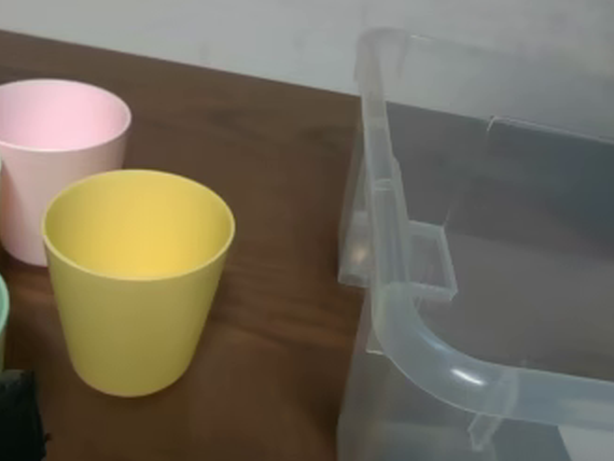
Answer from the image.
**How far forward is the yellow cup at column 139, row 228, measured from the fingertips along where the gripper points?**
18.2 centimeters

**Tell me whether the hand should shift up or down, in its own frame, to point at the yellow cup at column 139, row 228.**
down

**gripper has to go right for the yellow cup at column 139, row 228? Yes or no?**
no

